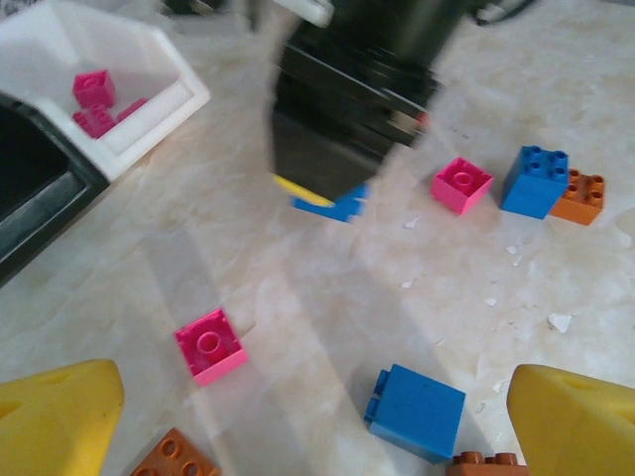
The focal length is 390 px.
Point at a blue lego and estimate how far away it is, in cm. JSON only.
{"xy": [417, 412], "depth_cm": 19.0}
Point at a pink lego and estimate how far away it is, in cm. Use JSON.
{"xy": [209, 344], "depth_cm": 22.8}
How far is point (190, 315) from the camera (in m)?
0.259
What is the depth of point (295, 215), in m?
0.303
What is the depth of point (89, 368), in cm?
8.5
